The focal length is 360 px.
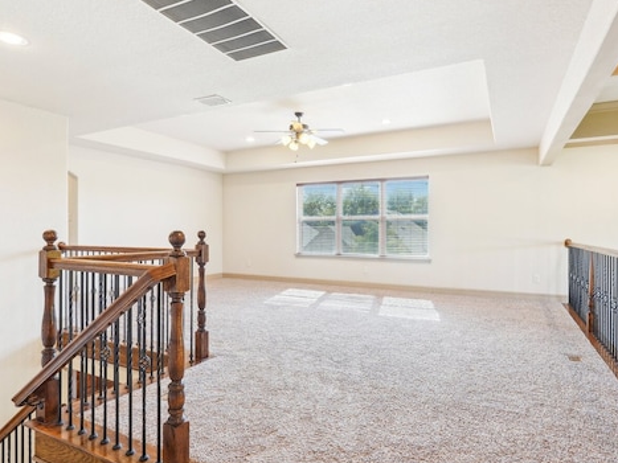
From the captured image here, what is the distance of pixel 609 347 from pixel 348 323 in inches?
98.5

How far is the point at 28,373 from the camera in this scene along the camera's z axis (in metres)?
3.57

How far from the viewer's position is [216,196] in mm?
8025

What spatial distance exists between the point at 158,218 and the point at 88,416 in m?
4.73

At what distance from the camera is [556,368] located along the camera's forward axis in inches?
116

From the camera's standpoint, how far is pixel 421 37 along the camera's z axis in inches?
91.9

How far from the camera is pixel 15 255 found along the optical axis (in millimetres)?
3509

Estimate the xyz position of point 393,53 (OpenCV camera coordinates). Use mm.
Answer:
(601, -1266, 2555)

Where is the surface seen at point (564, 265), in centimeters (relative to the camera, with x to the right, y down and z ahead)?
(384, 51, 543)

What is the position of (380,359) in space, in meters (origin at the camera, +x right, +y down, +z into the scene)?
(0.64, 1.14, 3.21)

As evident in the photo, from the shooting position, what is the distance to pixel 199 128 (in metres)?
5.69

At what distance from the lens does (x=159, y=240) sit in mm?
6636

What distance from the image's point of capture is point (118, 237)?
5939 millimetres

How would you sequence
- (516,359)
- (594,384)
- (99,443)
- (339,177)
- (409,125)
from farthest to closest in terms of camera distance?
(339,177) → (409,125) → (516,359) → (594,384) → (99,443)

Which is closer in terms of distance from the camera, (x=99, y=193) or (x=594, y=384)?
(x=594, y=384)

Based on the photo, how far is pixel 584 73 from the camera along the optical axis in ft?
7.97

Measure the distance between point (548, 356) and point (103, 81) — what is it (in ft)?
15.0

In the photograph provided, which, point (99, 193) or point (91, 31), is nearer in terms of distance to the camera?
point (91, 31)

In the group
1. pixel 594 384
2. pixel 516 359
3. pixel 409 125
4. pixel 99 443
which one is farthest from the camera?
pixel 409 125

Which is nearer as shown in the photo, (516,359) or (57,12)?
(57,12)

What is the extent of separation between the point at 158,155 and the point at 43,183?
2457mm

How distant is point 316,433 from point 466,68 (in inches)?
134

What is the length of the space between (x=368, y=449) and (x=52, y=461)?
1832mm
